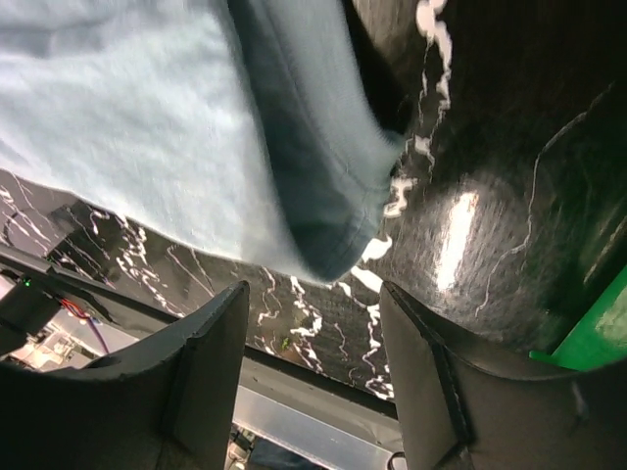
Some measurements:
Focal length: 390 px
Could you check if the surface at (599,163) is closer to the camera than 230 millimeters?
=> Yes
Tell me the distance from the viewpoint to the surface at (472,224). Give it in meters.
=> Somewhere near 0.136 meters.
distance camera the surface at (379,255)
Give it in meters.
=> About 0.172 meters.
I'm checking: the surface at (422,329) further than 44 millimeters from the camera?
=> Yes
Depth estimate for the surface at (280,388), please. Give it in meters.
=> Its depth is about 0.425 meters.
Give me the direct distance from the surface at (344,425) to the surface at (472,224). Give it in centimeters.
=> 36.7 centimeters
